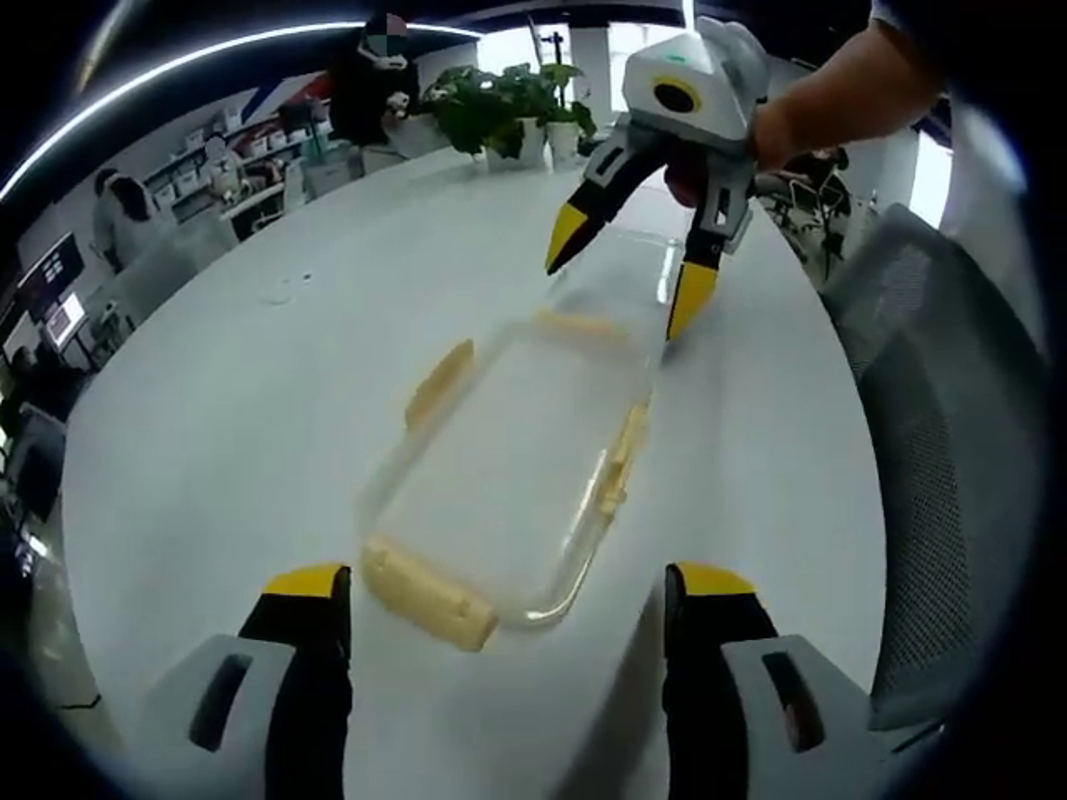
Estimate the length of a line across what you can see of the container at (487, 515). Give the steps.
Physical span ≈ 10.8 cm
Opposite edges: (405, 421), (609, 523)
Span in pixels = √((609 − 405)² + (523 − 421)²) = 228 px
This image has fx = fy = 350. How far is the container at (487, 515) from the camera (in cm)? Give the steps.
Distance from the camera = focal length × physical span ÷ span in pixels = 350 × 10.8 ÷ 228 = 16.6 cm
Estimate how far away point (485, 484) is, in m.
0.169
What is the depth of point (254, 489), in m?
0.171
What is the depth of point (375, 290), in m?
0.313
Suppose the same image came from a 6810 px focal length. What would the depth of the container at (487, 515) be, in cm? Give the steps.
Distance from the camera = focal length × physical span ÷ span in pixels = 6810 × 10.8 ÷ 228 = 322.6 cm
